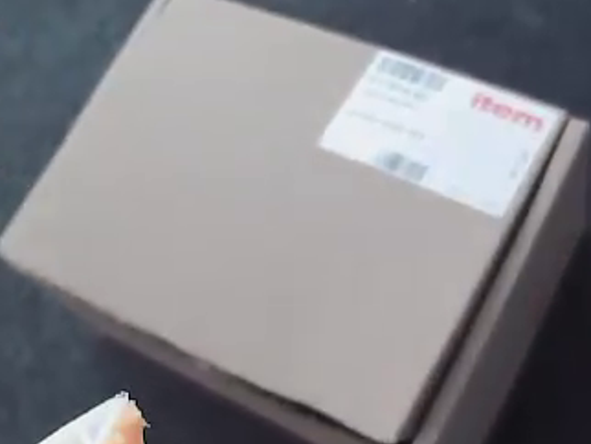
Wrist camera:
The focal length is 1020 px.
Question: The box at column 285, row 228 and the point at column 70, row 155: distance, in m? Just the number.
Answer: 0.094

Question: Looking at this photo, is the point at column 70, row 155 farther from the camera than the point at column 314, row 362?
Answer: yes

Question: Camera distance of the box at column 285, row 228, in m? Just the number.
Answer: 0.324

Question: distance from camera to the point at column 435, row 296, in m? Just the number.
Answer: 0.301

Question: Is the point at column 333, row 19 more in the foreground than the point at column 256, row 94?
Answer: no

Question: Estimate depth: the point at column 533, row 87. Answer in m. Just the number.
Answer: 0.437

